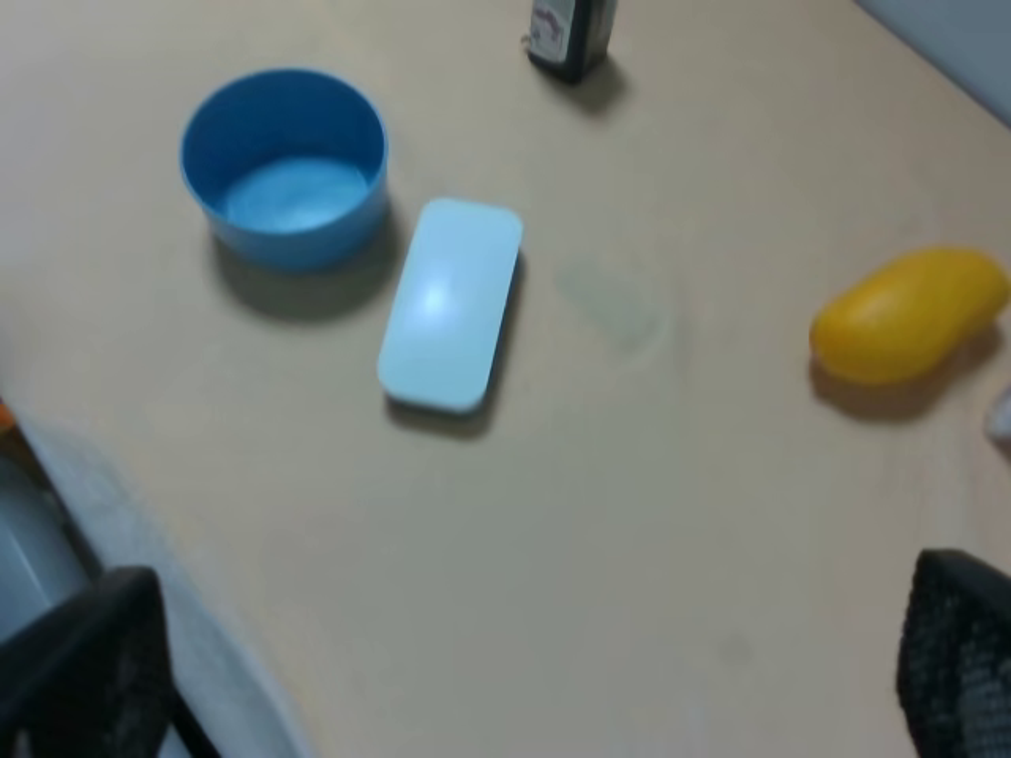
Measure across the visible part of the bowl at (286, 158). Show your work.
Real span ≈ 11.1 cm
Edges: (284, 70), (284, 267)
Span in pixels = 267 - 70 = 197 px
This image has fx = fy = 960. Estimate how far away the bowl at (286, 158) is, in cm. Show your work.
Distance = focal length × real span / span in pixels = 960 × 11.1 / 197 = 54.1 cm
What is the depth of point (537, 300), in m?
0.560
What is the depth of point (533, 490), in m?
0.512
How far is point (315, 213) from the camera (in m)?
0.579
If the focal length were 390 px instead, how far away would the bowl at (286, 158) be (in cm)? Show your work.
Distance = focal length × real span / span in pixels = 390 × 11.1 / 197 = 22.0 cm
